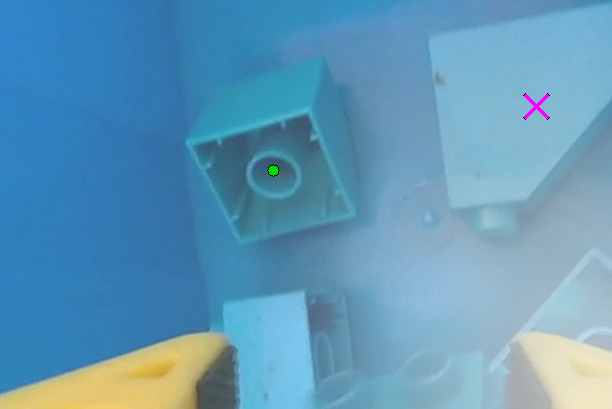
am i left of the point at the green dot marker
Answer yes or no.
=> No
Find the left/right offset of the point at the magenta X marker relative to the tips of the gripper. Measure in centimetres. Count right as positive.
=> 3.4
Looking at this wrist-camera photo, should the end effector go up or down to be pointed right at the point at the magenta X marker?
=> up
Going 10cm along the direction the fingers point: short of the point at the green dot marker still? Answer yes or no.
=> No
